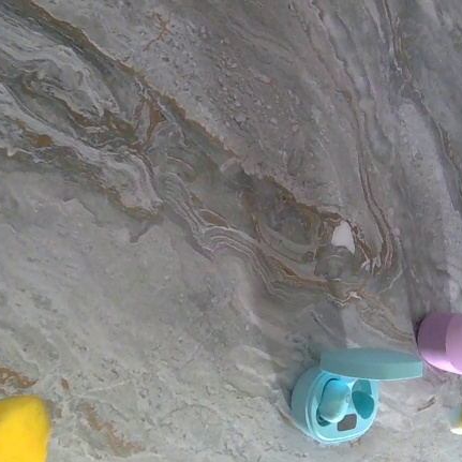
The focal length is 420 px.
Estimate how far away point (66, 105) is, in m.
0.166
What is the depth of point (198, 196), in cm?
20.0
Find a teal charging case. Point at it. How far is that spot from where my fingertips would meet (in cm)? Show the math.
Where the fingertips would meet: at (255, 416), depth: about 9.3 cm
Teal charging case: at (336, 396), depth: about 21.7 cm
Ahead = object depth - fingertip depth = 21.7 - 9.3 = 12.4 cm
Right of the fingertips: about 4.3 cm
Down from the fingertips: about 3.6 cm
Straight-line distance = sqrt(ahead^2 + right^2 + down^2) = sqrt(12.4^2 + 4.3^2 + 3.6^2) = 13.6 cm
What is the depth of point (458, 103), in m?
0.356
